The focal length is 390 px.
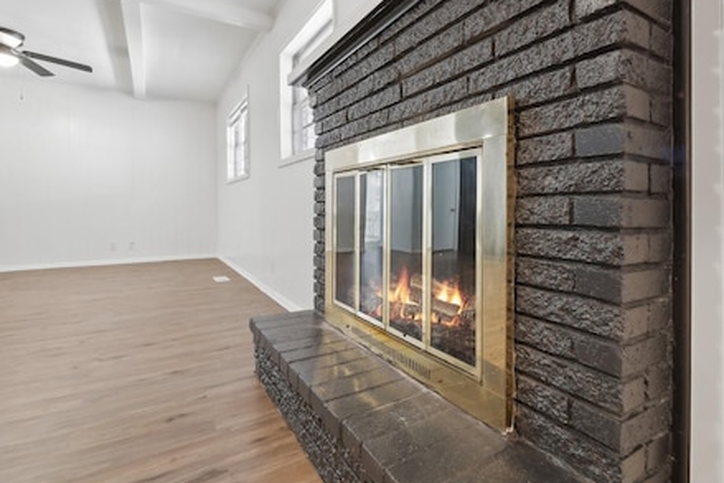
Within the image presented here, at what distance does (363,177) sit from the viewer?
1797 millimetres

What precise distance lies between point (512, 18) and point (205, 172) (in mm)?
6588

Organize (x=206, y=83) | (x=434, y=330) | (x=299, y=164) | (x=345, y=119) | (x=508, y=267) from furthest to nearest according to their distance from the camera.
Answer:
(x=206, y=83), (x=299, y=164), (x=345, y=119), (x=434, y=330), (x=508, y=267)

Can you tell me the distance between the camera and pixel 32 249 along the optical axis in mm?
5965

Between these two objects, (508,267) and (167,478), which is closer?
(508,267)

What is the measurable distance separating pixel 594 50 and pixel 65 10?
4.41 meters

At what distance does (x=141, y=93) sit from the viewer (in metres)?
5.77

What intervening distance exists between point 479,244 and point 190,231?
6460 mm

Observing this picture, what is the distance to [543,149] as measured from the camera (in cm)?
94

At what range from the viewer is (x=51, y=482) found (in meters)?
1.56

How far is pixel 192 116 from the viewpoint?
6.61 m

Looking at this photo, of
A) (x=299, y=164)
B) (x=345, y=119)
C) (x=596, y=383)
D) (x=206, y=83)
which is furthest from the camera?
(x=206, y=83)

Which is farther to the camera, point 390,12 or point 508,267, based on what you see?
point 390,12

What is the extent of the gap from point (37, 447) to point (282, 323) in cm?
102

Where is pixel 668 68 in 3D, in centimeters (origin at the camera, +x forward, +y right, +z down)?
(84, 74, -42)

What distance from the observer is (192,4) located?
3.11 metres

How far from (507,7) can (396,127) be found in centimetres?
61

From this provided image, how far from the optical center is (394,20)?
57.0 inches

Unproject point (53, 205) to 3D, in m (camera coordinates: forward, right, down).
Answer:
(6.00, -4.36, -0.58)

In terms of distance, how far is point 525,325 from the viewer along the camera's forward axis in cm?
104

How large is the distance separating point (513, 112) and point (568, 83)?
0.16 meters

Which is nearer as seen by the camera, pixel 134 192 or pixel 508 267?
pixel 508 267

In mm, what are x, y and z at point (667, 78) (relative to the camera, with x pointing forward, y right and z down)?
(835, 735, -392)
